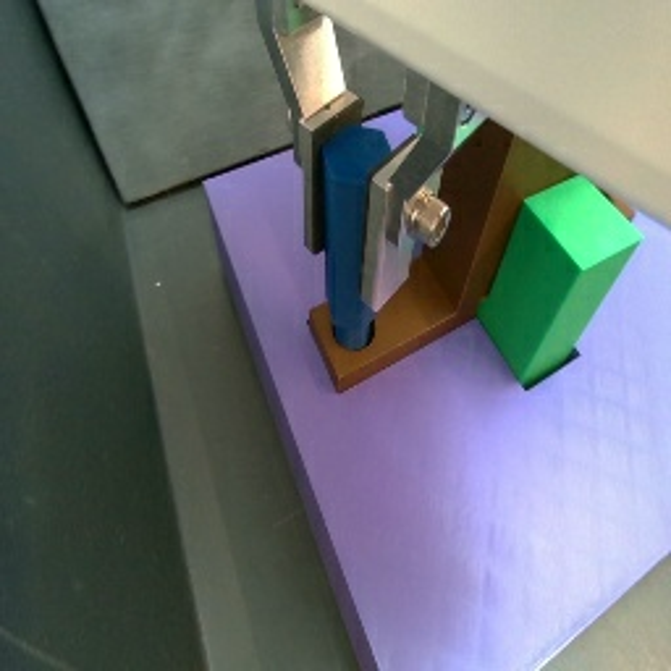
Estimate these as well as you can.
how much further is pixel (231, 431) than pixel (85, 509) from the cam 78 mm more distance.
I'm checking: pixel (287, 197) further than 370 mm from the camera? no
How far is it from pixel (231, 431) over to pixel (85, 509)? Looks like 87 mm.
How far into the scene is pixel (331, 98), counting from the camera? Close to 135 mm.
Roughly how far is pixel (381, 635) from pixel (287, 197) in the actual scene? Just about 173 mm.
Depth estimate for pixel (394, 263), please. Estimated at 135 mm.
what's the real distance pixel (528, 210) to pixel (394, 263) About 58 mm, straight-line.
How far is pixel (528, 210) from where the picture was taken? 152 mm or so.
